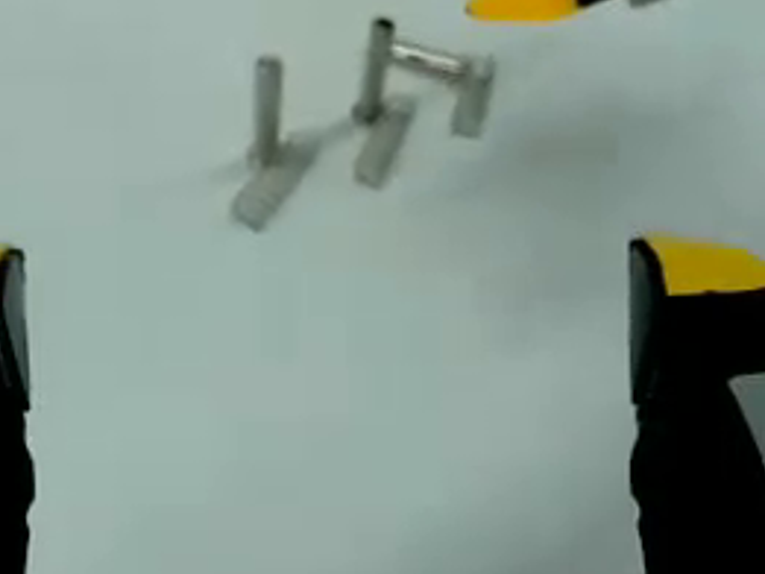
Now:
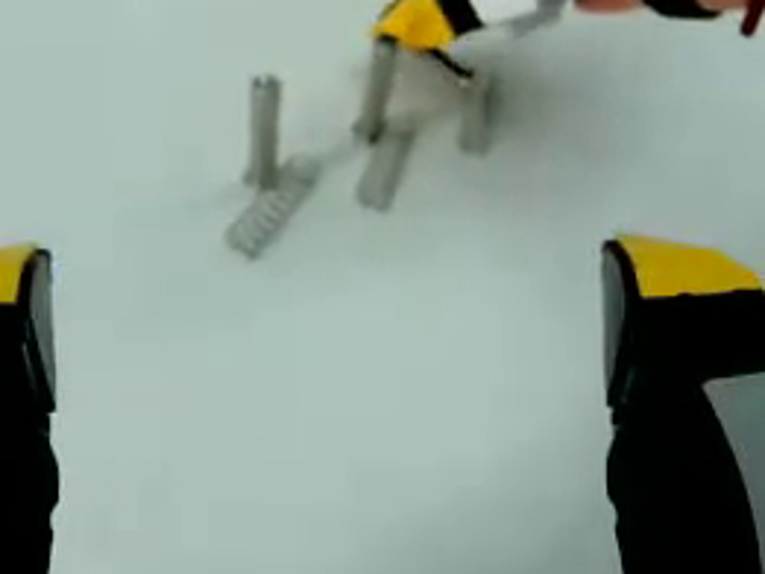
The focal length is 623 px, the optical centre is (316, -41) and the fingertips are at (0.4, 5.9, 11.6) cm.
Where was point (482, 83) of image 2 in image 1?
[477, 69]
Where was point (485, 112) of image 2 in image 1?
[479, 97]
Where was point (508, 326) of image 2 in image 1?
[505, 301]
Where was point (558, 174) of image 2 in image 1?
[555, 159]
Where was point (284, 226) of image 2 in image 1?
[285, 201]
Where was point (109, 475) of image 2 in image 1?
[107, 442]
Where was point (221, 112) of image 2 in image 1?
[224, 93]
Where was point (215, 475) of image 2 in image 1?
[213, 439]
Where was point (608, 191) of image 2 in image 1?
[606, 177]
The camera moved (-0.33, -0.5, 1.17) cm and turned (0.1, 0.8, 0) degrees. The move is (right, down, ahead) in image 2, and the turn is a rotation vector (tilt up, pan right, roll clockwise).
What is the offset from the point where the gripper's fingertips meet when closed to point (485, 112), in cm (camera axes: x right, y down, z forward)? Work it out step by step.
Same point in image 1: (479, 97)
Lens distortion: too large to triangulate
Depth by eye ≈ 30.4 cm
Right of the camera ≈ 8.6 cm
Down from the camera ≈ 7.9 cm
Offset = (right, down, depth) - fingertips = (8.6, 7.9, 30.4) - (0.4, 5.9, 11.6) = (8.2, 2.0, 18.8) cm
Between the fingers? no
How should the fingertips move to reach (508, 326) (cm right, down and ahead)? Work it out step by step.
Same point in image 1: (505, 301)
Lens distortion: too large to triangulate
Depth by eye ≈ 20.3 cm
Right of the camera ≈ 7.4 cm
Down from the camera ≈ 14.3 cm
Offset = (right, down, depth) - fingertips = (7.4, 14.3, 20.3) - (0.4, 5.9, 11.6) = (7.0, 8.4, 8.7) cm
Between the fingers? no
